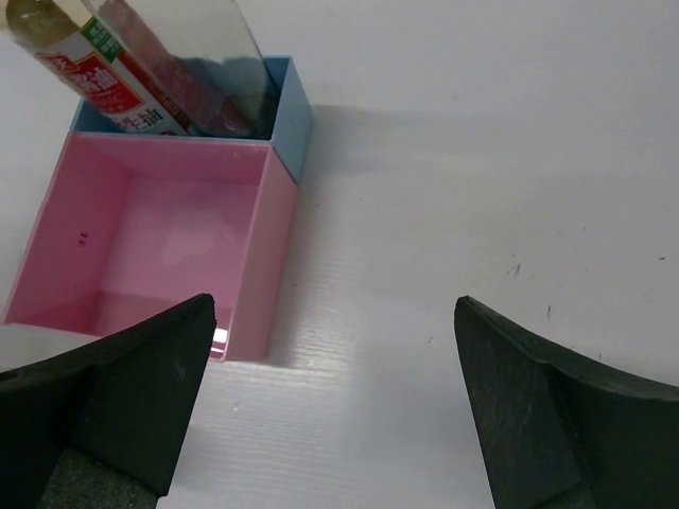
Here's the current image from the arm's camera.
estimated depth of the blue rectangular plastic tray at (298, 106) (millimeters) = 331
distance camera to the pink rectangular plastic tray at (256, 234) (millimeters) = 279
camera-to-surface at (570, 198) distance (millimeters) = 319
